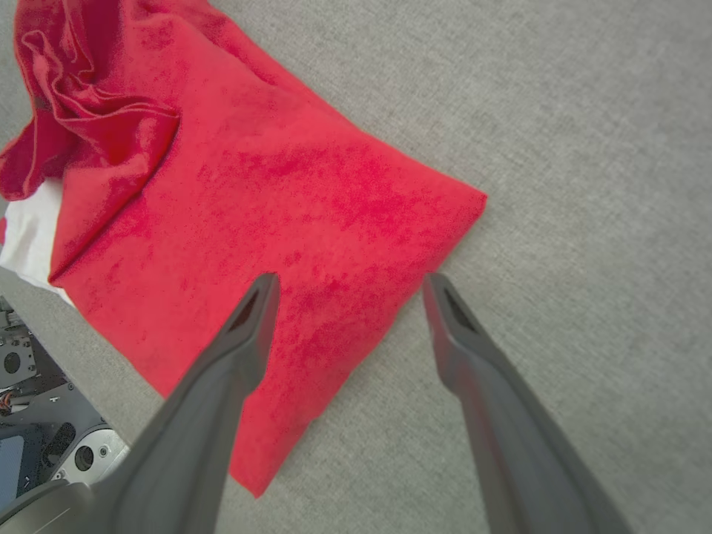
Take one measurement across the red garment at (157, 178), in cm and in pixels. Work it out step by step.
True size ≈ 19.7 cm
Edges: (20, 71), (373, 347)
Size in pixels = sqrt((373 - 20)^2 + (347 - 71)^2) = 448 px
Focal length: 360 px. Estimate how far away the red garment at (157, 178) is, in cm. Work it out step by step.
Distance from the camera = focal length * true size / size in pixels = 360 * 19.7 / 448 = 15.8 cm
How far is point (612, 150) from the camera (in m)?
0.154
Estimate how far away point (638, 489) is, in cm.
13.8
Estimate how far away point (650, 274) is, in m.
0.145
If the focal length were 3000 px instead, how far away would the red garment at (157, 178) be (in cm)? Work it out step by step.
Distance from the camera = focal length * true size / size in pixels = 3000 * 19.7 / 448 = 131.9 cm
